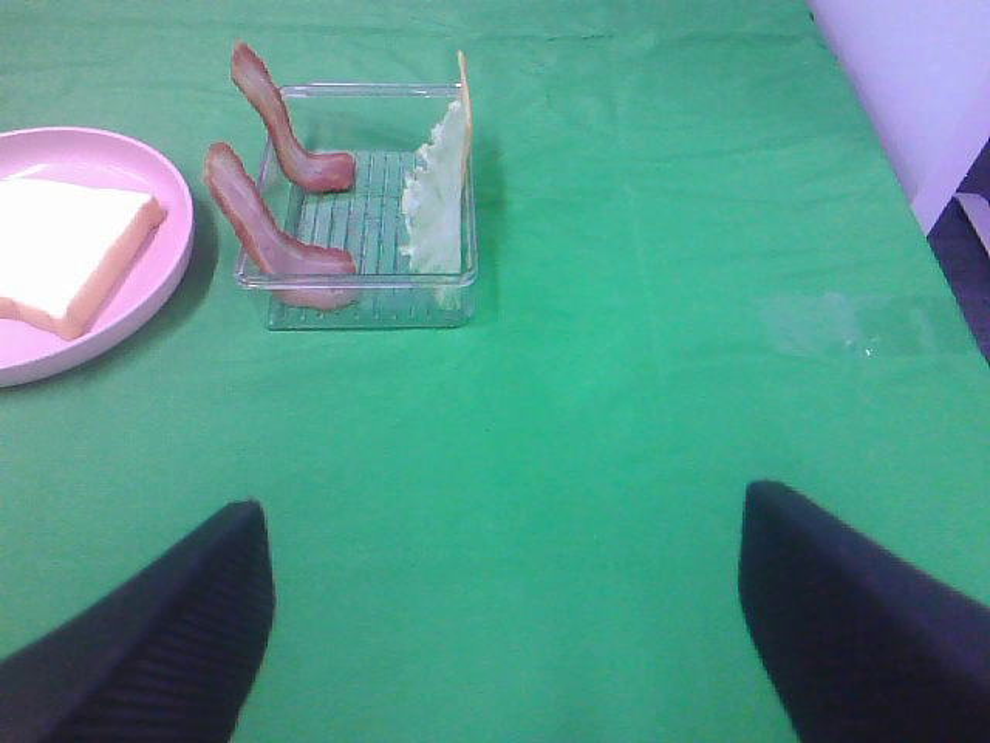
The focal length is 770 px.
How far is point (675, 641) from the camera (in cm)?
35.1
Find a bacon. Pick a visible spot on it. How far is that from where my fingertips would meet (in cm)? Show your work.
Where the fingertips would meet: pixel (495, 543), depth ≈ 12.0 cm
Bacon: pixel (314, 171), depth ≈ 53.4 cm
Ahead = object depth − fingertip depth = 53.4 − 12.0 = 41.4 cm
Right of the fingertips ≈ -12.4 cm
Down from the fingertips ≈ -15.0 cm
Distance = √(ahead² + right² + down²) = √(41.4² + (-12.4)² + (-15.0)²) = 45.7 cm
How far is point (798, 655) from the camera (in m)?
0.103
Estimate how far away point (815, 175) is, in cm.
56.8
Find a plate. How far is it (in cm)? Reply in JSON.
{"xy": [59, 154], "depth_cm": 52.6}
